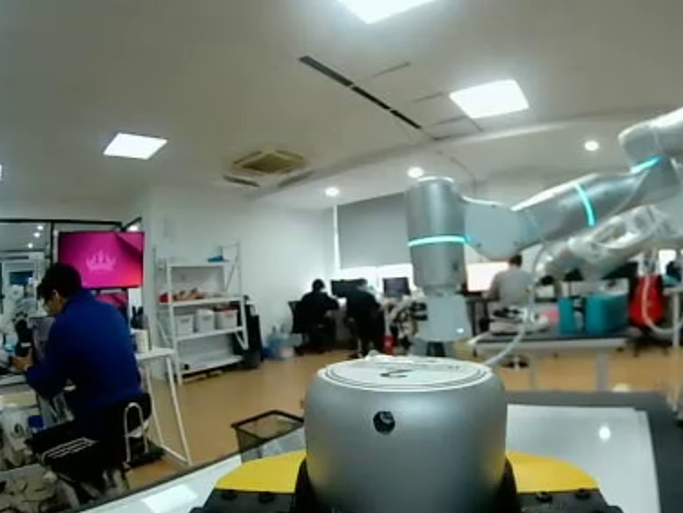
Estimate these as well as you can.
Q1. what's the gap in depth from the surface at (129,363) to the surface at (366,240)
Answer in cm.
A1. I'd say 452cm.

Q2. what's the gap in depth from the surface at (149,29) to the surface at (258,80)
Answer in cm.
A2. I'd say 85cm.

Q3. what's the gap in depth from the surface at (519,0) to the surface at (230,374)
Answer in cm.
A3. I'd say 292cm.

